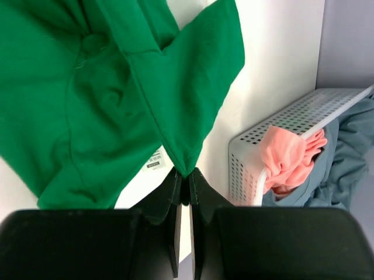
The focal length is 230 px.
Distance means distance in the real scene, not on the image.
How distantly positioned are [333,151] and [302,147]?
0.209 m

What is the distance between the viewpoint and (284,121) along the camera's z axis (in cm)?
39.3

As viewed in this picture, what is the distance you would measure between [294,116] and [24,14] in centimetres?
39.2

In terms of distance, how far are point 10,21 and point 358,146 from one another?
0.579 metres

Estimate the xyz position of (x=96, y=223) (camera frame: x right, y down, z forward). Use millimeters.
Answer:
(-13, 12, 33)

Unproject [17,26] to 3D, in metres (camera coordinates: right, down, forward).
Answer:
(-0.115, -0.077, 0.156)

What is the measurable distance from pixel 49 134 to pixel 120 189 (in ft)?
0.311

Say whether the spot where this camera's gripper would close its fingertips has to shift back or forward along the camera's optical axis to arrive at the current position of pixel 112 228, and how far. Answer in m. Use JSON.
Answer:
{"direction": "back", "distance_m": 0.111}

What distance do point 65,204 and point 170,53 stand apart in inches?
7.32

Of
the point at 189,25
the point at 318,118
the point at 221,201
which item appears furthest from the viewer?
the point at 318,118

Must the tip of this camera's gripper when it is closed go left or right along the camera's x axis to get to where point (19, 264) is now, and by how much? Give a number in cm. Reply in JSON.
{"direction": "left", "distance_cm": 2.1}

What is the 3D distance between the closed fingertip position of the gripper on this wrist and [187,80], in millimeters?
110

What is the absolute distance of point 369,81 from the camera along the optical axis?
17.05 inches

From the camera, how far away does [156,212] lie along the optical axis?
0.076 m

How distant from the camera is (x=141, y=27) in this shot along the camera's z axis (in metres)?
0.182

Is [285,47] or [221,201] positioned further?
[285,47]

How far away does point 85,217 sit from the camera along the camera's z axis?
3.3 cm

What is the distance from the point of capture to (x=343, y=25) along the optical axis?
0.412m

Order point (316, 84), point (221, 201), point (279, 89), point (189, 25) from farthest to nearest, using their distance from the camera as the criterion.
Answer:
point (316, 84)
point (279, 89)
point (189, 25)
point (221, 201)

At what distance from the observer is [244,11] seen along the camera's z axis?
0.295 metres

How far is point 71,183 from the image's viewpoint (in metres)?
0.232

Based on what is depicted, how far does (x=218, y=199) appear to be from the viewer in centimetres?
8.9

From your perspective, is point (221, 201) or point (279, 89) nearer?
point (221, 201)

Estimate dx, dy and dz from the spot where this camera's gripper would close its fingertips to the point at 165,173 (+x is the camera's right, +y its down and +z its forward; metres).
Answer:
(-0.028, 0.029, 0.185)

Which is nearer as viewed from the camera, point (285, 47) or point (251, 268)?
point (251, 268)

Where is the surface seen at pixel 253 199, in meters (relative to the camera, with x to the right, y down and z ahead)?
(0.106, 0.094, 0.353)

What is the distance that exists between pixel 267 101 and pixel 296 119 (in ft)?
0.197
